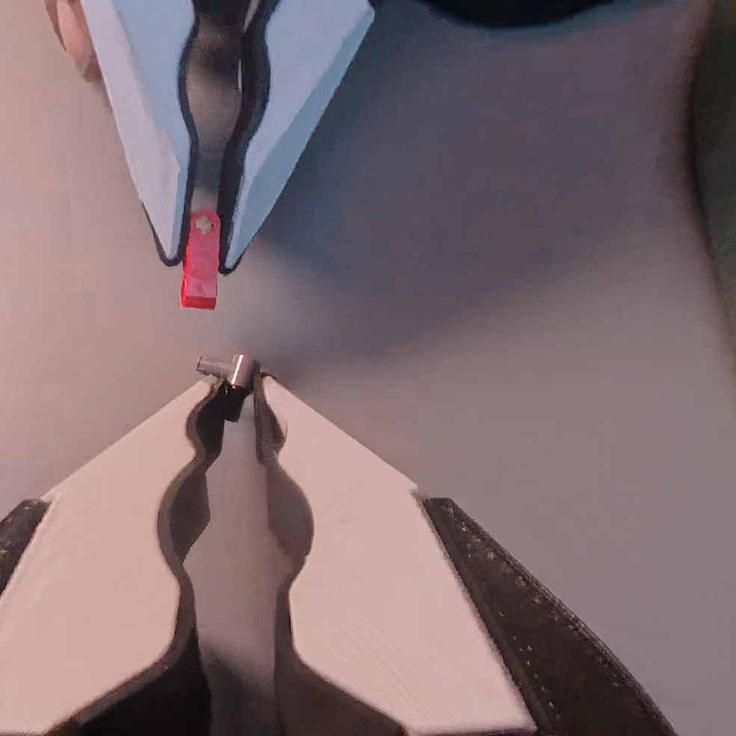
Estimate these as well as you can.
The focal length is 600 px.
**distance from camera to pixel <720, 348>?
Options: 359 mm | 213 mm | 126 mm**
213 mm

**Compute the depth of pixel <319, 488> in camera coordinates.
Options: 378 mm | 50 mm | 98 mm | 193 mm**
98 mm

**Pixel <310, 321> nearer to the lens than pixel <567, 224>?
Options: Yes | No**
Yes

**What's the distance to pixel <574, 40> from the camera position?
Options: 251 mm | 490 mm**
251 mm

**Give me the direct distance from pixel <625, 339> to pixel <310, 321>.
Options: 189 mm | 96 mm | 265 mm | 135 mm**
96 mm

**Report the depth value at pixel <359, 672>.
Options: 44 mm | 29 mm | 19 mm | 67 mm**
67 mm

